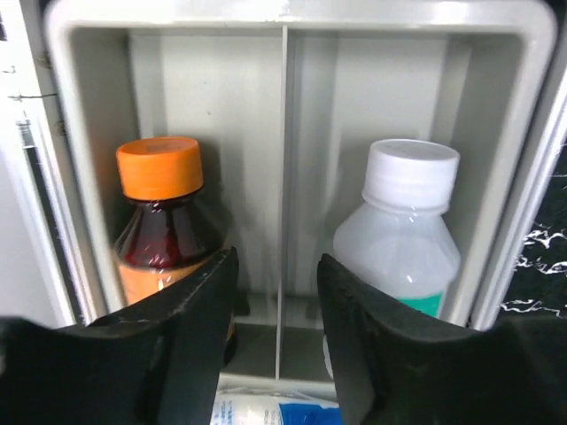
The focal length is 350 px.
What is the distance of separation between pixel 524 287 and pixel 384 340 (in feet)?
0.785

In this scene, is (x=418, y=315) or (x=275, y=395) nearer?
(x=418, y=315)

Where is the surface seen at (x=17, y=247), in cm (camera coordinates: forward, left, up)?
(28.1, 21.2, -2.7)

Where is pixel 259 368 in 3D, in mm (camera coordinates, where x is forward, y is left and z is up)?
(189, 10, -84)

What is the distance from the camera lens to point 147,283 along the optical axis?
13.6cm

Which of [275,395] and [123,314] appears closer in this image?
[123,314]

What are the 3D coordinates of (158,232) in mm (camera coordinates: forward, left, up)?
(135, 46, -7)

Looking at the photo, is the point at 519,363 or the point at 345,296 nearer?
the point at 519,363

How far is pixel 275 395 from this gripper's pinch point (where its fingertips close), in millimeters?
89

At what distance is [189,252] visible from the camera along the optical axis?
5.51 inches

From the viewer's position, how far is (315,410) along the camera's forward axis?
185 millimetres

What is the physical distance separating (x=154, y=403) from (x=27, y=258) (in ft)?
0.901

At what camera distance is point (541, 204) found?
0.225 meters

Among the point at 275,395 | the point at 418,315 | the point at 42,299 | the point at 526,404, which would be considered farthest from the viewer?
the point at 42,299

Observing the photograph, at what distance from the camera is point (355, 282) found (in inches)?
4.31

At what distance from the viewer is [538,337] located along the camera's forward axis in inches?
1.42

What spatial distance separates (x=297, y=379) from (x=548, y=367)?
0.168m

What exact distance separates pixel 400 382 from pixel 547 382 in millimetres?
35

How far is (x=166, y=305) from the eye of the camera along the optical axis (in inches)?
3.45

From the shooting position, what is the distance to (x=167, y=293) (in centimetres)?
9.6

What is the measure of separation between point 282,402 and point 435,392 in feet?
0.500

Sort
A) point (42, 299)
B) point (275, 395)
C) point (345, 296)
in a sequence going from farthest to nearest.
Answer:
1. point (42, 299)
2. point (275, 395)
3. point (345, 296)

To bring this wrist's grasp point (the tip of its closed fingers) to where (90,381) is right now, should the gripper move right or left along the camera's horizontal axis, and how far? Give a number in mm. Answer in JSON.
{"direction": "left", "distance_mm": 27}

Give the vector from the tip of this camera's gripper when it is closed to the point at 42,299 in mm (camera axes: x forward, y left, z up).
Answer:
(153, 204, -56)

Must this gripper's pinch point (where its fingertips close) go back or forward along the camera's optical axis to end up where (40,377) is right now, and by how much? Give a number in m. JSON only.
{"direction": "back", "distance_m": 0.108}

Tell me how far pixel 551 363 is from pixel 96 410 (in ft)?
0.201

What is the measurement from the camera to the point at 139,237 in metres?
0.136
